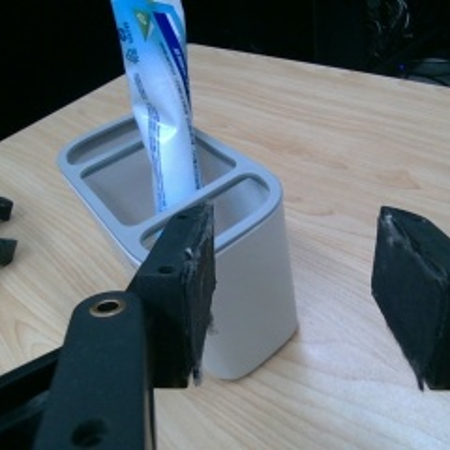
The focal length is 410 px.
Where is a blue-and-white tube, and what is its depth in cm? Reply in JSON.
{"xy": [150, 21], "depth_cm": 20.6}
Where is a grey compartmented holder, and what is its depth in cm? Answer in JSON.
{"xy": [104, 162], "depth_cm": 23.8}
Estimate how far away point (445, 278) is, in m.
0.07
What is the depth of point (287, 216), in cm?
34.3
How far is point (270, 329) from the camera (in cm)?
23.5
